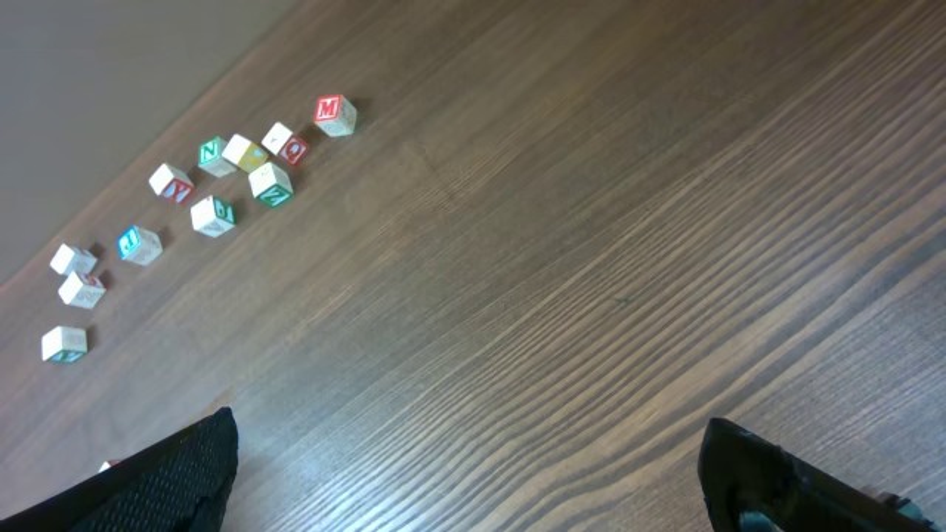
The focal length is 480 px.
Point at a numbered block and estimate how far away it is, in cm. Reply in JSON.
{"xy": [336, 113], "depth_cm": 49.5}
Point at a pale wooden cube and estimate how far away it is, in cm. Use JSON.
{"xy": [74, 259], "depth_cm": 57.9}
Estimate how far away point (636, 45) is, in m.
0.431
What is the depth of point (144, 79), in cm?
57.2
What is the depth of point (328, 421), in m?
0.425
